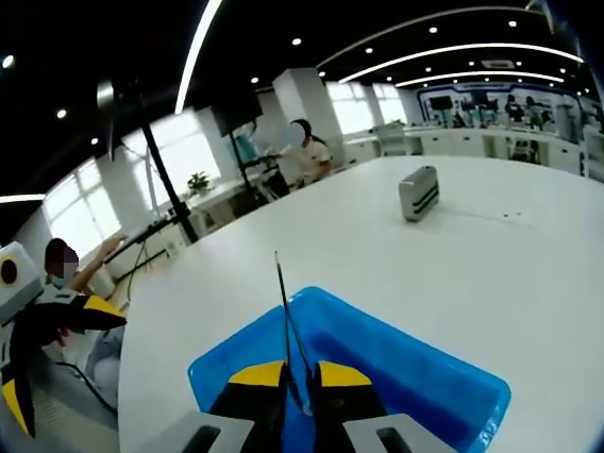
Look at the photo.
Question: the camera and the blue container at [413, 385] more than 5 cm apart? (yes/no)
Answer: yes

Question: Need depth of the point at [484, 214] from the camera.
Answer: 28.8 cm

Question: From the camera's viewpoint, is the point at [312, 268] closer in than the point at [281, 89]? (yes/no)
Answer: yes

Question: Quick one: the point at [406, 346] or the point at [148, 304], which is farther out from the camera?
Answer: the point at [148, 304]

